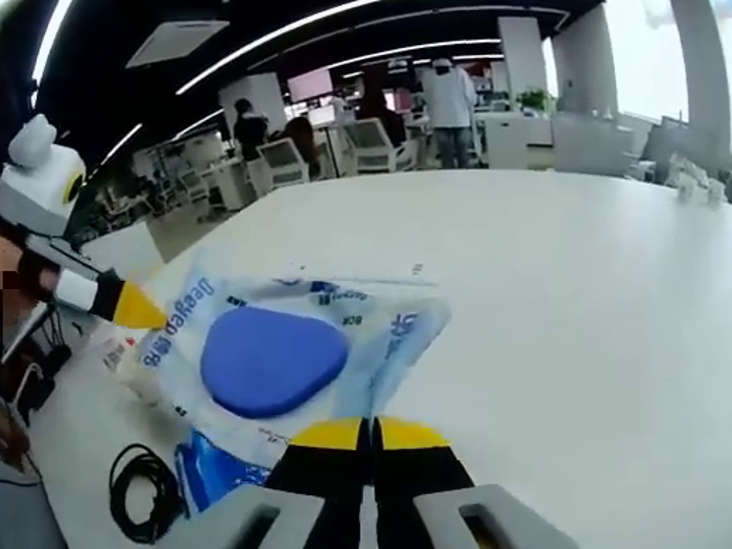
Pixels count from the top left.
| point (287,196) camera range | 98 centimeters |
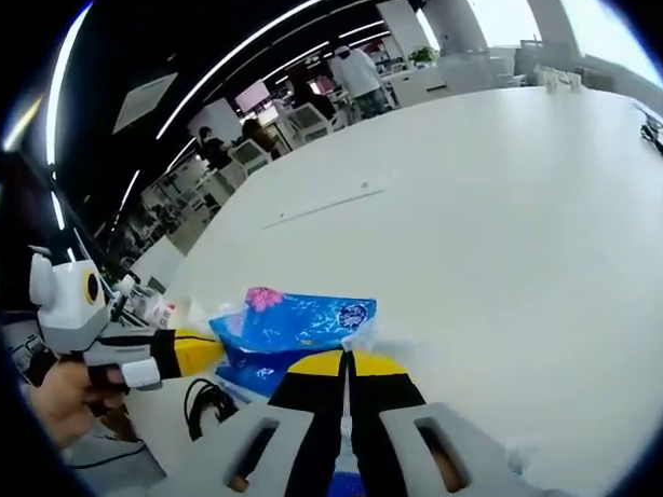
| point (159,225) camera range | 469 centimeters |
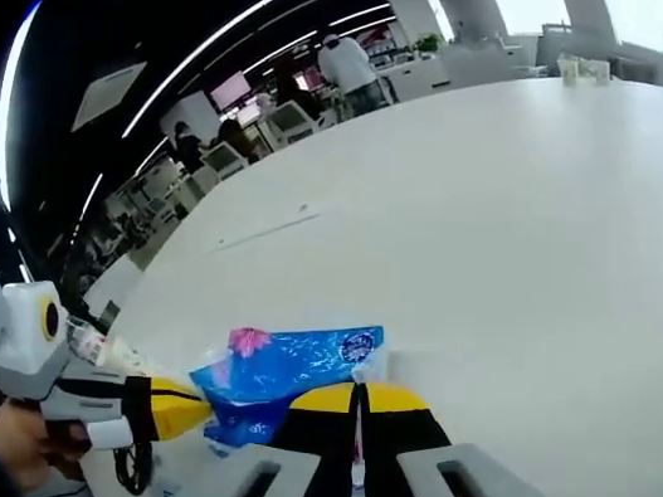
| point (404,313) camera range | 20 centimeters |
